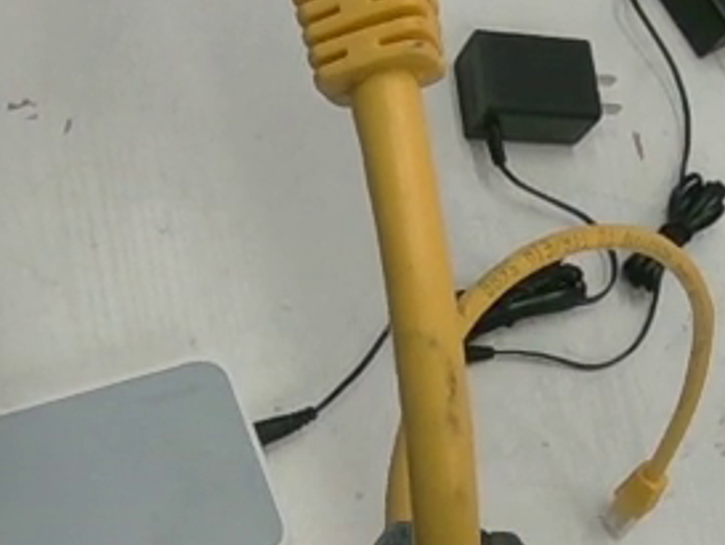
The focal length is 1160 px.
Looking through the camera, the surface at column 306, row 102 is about 17 inches away.
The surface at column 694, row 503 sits 17 inches from the camera.
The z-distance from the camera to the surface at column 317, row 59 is 4 inches.
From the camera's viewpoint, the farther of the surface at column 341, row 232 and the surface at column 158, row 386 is the surface at column 341, row 232.
